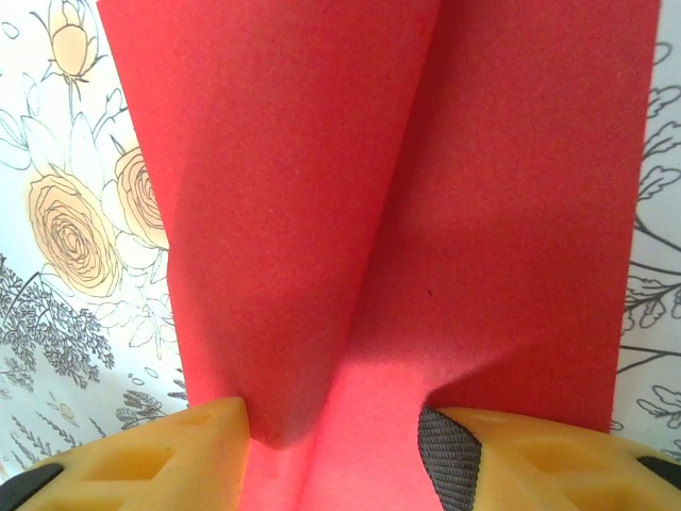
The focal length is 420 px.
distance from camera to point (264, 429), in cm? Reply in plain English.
9cm or so.
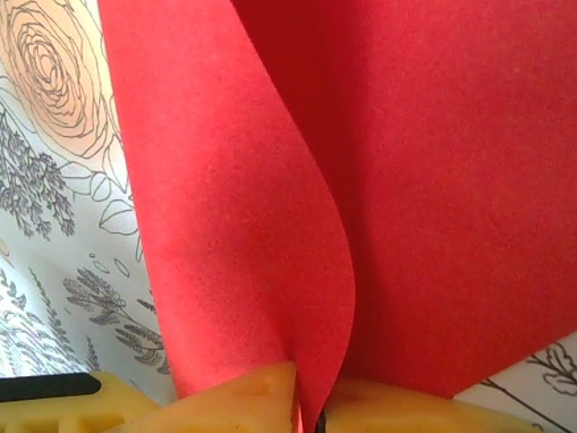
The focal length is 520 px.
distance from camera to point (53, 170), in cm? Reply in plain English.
12cm or so.
